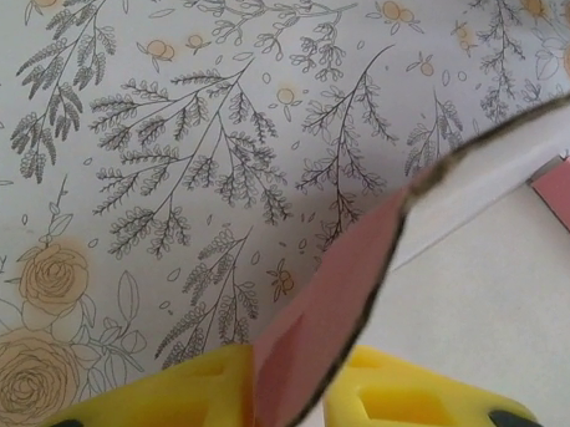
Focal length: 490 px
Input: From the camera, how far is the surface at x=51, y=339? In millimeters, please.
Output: 193 mm
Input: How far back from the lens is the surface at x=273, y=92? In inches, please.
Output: 9.8 in
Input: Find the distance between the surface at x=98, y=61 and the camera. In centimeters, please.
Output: 23.0 cm
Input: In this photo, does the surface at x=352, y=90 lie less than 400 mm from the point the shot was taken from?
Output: Yes
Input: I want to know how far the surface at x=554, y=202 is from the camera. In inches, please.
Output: 10.3 in
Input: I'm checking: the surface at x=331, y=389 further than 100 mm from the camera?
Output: No
